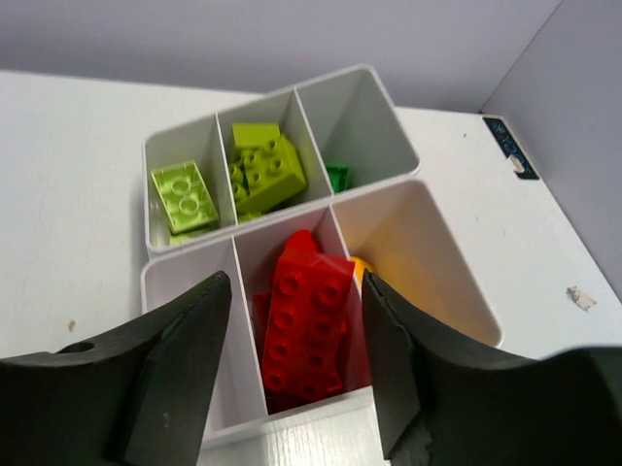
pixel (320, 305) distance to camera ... 6.2 in
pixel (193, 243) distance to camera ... 8.1 in
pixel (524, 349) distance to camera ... 12.7 in
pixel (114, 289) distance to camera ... 10.4 in
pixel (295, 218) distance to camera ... 8.1 in
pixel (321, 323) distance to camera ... 6.2 in
